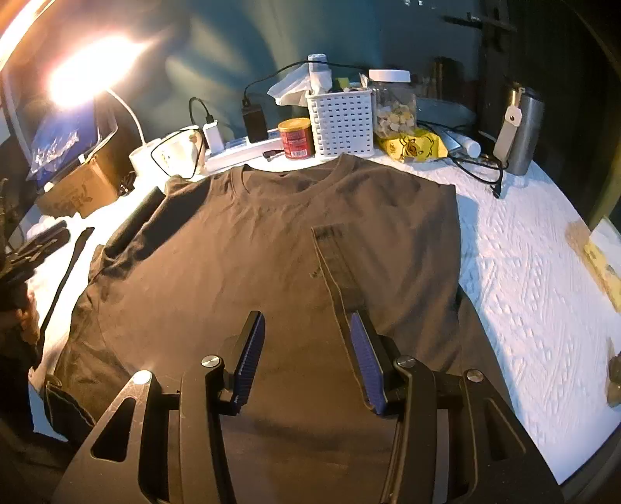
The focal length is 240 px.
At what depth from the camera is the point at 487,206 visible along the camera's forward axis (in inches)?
9.77

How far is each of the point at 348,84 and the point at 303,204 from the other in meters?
0.23

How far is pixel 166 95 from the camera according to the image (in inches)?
13.86

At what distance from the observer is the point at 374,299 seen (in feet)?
0.63

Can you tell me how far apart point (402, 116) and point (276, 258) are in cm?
28.5

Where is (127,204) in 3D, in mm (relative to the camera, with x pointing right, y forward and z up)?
(-385, 397, 104)

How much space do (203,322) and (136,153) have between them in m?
0.49

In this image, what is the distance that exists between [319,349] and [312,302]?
0.140ft

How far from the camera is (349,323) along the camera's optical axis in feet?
0.59

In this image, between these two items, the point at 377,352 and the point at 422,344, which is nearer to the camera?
the point at 377,352

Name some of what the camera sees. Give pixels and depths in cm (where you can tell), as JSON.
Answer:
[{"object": "sleeve strip", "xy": [333, 255], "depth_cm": 22.8}, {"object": "red tin", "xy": [296, 138], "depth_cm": 36.1}, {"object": "white textured table", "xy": [523, 271]}, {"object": "white basket", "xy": [342, 122], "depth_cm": 31.9}, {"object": "jar", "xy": [392, 101], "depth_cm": 28.9}, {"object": "steel tumbler", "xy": [523, 128]}]

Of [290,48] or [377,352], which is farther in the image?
[290,48]

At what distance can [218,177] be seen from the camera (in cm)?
36.1

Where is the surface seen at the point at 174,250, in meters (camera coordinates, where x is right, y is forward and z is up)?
(-0.172, 0.276, 0.003)

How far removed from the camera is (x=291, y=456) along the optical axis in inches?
4.74

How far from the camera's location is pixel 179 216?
0.31m

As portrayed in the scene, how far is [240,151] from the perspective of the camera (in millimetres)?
406

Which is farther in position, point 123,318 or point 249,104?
point 249,104
